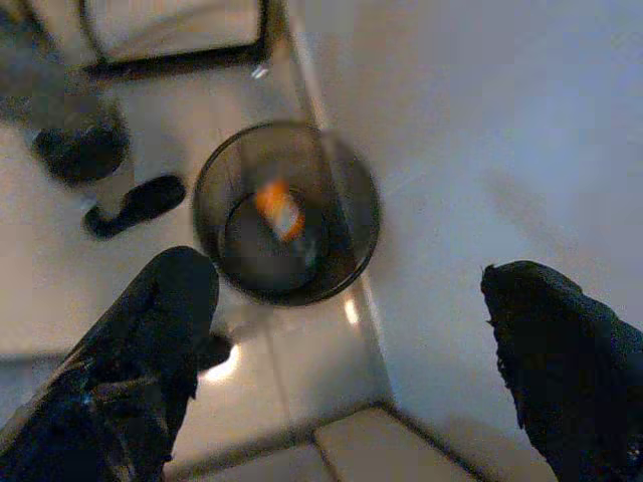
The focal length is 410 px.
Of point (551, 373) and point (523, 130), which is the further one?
point (523, 130)

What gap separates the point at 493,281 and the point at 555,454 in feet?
0.124

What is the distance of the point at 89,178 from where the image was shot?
42.4 cm

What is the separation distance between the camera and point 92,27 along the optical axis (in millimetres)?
604

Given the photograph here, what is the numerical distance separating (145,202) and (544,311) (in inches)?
27.12

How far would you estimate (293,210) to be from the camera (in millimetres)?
716

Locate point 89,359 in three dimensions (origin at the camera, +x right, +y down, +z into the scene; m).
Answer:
(-0.035, 0.019, 0.062)

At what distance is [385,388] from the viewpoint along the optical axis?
2.333ft

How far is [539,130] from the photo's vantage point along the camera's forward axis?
0.919 ft

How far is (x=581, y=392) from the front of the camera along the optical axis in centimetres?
6.9

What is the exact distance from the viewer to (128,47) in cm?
68.2

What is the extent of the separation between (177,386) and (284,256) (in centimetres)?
64.6

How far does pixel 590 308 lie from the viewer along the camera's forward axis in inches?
2.85

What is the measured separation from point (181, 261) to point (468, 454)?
52.0 cm

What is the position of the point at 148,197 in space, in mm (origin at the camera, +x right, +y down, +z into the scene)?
(-290, -65, 680)

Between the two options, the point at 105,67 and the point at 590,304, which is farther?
the point at 105,67

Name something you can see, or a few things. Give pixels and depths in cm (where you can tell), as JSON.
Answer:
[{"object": "bin", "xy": [348, 191]}, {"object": "blurred bottle", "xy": [278, 211], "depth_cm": 70.9}]

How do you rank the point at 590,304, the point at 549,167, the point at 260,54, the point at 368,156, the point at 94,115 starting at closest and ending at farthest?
the point at 590,304 < the point at 549,167 < the point at 94,115 < the point at 368,156 < the point at 260,54
